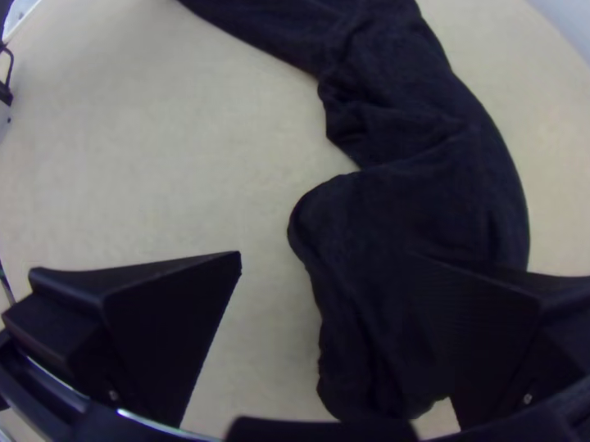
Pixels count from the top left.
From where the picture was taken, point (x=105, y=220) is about 18.5 centimetres away.
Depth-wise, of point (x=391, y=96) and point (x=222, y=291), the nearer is point (x=222, y=291).
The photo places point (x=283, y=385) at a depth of 16.8 centimetres.
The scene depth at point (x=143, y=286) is 5.8 centimetres.
